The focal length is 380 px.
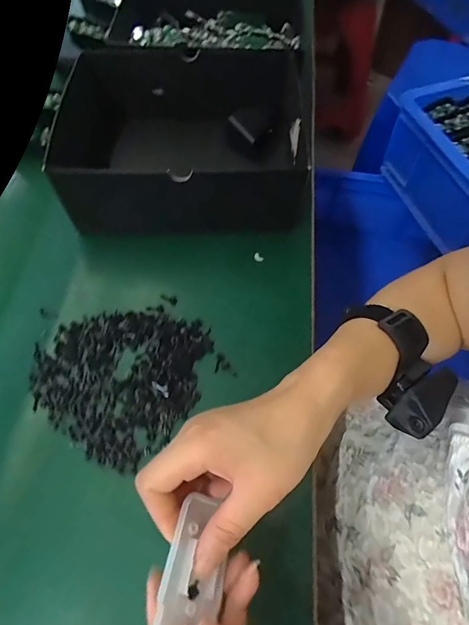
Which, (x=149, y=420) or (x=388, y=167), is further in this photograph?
(x=388, y=167)

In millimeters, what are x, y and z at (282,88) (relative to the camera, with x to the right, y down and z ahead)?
(55, -257, 429)

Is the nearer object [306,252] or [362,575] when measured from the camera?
[362,575]

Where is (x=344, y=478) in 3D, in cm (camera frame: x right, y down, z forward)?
(10.4, 15.6, 36.0)

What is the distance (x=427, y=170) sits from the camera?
56.6 centimetres

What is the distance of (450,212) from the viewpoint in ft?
1.819

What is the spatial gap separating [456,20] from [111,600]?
1.394 m

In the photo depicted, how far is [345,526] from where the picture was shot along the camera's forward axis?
0.331 metres

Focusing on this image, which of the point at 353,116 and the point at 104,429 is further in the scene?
the point at 353,116

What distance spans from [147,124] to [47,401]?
35.0cm

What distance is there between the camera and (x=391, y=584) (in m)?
0.280

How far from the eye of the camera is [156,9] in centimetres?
52.7

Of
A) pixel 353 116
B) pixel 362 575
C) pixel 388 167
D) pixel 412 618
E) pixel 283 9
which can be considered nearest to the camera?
pixel 412 618

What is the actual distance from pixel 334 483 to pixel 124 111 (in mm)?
484

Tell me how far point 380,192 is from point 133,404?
0.613 meters

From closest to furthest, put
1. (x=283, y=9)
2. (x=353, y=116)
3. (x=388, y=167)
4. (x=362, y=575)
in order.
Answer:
(x=362, y=575) → (x=283, y=9) → (x=388, y=167) → (x=353, y=116)

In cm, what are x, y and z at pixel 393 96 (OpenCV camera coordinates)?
(33.0, -45.0, 77.4)

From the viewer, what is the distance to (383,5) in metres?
1.121

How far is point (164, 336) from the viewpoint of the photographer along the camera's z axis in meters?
0.358

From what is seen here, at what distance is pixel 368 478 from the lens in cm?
33.3

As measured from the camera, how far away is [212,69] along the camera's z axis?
0.425 meters

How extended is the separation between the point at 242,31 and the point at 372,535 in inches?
24.34
